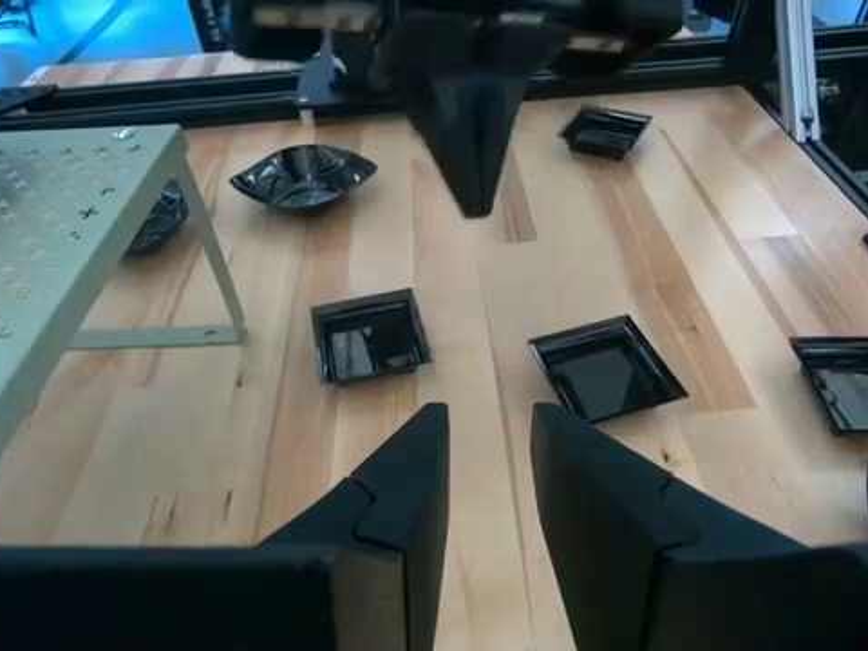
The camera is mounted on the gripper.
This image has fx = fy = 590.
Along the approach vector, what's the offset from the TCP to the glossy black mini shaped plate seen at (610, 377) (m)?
Approx. 0.191 meters
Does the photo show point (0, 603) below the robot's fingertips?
Yes
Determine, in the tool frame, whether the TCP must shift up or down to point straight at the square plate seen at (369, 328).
Down
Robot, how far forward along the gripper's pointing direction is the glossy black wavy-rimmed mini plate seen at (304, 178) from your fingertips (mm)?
Approx. 367 millimeters
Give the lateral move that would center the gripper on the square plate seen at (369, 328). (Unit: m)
Left by 0.053 meters
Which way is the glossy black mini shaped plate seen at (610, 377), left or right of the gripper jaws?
Right
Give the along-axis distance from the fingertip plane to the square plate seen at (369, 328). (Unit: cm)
Approx. 23.3 centimeters
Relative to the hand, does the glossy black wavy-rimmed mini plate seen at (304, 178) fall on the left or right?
Left
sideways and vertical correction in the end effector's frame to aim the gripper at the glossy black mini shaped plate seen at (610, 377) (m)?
Right by 0.081 meters, then down by 0.075 meters
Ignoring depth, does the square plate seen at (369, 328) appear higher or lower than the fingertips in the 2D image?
Higher
